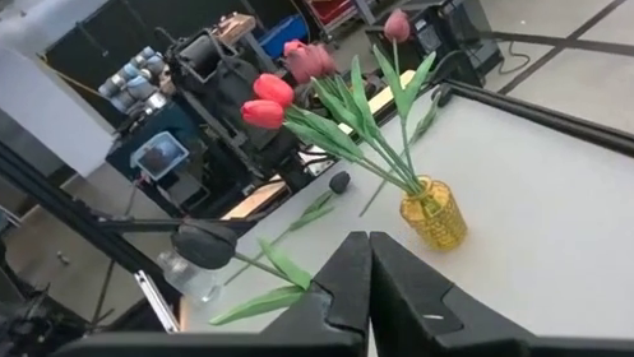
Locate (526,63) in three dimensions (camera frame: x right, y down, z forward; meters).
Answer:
(1.196, -0.660, 2.288)

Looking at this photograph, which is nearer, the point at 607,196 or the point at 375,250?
the point at 375,250

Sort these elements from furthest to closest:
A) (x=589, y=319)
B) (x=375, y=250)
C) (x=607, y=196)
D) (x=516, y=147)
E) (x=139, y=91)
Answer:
(x=139, y=91), (x=516, y=147), (x=607, y=196), (x=589, y=319), (x=375, y=250)

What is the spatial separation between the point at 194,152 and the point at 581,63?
7.918 ft

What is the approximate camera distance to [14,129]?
14.893 ft

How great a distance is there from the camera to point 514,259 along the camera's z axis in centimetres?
48.3

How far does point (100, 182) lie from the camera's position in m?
5.133

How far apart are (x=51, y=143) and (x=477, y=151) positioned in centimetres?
521.5

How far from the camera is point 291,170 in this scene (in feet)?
2.886

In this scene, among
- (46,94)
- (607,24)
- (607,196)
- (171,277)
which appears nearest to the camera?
(607,196)

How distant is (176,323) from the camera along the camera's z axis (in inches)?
32.06

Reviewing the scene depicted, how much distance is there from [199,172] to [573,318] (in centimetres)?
284.4

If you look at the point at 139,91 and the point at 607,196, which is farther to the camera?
the point at 139,91

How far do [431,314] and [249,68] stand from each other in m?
0.622

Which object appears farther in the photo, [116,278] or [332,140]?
[116,278]

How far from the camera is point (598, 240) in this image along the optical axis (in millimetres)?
437

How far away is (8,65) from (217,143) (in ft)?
9.682

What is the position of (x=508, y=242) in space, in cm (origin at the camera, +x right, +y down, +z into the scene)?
(23.9, 8.0, 50.3)

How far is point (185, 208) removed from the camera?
306.0 centimetres

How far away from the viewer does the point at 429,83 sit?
0.870m

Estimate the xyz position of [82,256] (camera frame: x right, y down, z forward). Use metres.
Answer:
(-2.362, 0.790, 4.206)

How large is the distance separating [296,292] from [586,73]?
215.6cm

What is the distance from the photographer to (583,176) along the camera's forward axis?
19.97 inches
